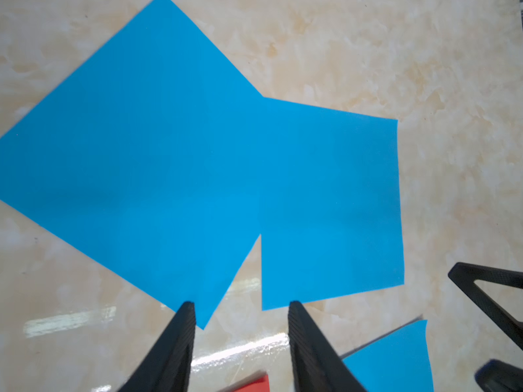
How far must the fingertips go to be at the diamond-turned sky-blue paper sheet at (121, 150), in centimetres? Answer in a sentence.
From the end effector fingertips to the diamond-turned sky-blue paper sheet at (121, 150) it is 14.3 centimetres.
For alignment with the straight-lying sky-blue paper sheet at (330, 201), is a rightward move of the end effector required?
Yes.
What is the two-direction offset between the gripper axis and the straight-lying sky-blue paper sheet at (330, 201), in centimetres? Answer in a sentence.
The in-plane displacement from the gripper axis to the straight-lying sky-blue paper sheet at (330, 201) amounts to 9.3 centimetres right and 2.9 centimetres down.
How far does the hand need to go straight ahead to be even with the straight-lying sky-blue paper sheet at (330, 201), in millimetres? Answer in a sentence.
The gripper's remaining advance to be level with the straight-lying sky-blue paper sheet at (330, 201) is 143 millimetres.
